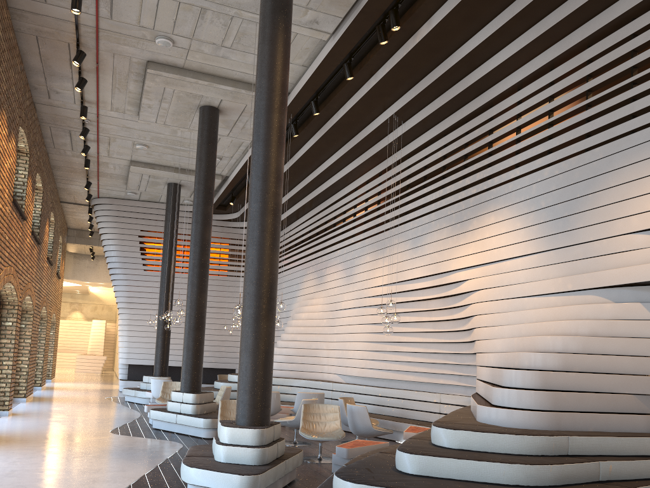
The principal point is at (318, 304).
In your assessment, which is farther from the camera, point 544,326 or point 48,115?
point 48,115

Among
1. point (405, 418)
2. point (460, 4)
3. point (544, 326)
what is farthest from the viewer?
point (405, 418)

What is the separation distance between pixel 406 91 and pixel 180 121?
186 inches

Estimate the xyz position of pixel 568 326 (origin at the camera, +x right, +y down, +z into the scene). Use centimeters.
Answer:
(265, 23, 592)

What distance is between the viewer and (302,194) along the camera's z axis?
568 inches

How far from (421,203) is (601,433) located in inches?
218

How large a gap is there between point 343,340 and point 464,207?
4.74m

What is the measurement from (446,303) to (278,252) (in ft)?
12.9

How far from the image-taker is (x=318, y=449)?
8.88 metres

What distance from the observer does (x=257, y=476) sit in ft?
17.2

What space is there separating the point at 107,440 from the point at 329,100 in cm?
682

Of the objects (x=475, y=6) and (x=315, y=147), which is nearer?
(x=475, y=6)

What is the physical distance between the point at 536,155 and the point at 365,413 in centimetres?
428

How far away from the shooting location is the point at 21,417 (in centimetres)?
1086

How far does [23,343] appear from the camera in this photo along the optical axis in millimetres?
13696

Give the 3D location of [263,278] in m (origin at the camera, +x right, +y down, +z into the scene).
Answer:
(-0.59, -0.28, 6.00)

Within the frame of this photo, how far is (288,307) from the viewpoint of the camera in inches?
633

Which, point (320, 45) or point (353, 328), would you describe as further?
point (353, 328)

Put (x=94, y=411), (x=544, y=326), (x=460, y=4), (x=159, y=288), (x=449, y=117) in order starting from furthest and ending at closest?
(x=159, y=288) → (x=94, y=411) → (x=449, y=117) → (x=460, y=4) → (x=544, y=326)

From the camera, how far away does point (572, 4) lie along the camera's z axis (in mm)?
6205

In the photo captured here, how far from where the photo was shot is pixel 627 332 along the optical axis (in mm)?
5545

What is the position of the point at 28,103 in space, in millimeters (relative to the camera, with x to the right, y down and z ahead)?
(-5403, -3741, 10440)

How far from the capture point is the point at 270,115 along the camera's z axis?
615cm
